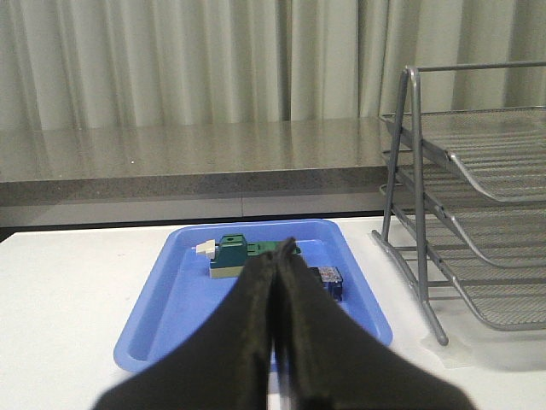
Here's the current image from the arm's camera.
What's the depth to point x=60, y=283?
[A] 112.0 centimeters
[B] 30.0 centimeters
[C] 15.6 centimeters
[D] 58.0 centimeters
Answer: D
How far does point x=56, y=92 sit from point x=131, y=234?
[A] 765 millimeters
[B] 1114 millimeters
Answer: A
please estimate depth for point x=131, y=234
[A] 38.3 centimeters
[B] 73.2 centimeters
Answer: B
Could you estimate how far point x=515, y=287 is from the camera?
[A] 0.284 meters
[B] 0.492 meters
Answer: B
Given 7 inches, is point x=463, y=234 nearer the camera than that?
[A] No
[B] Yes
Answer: A
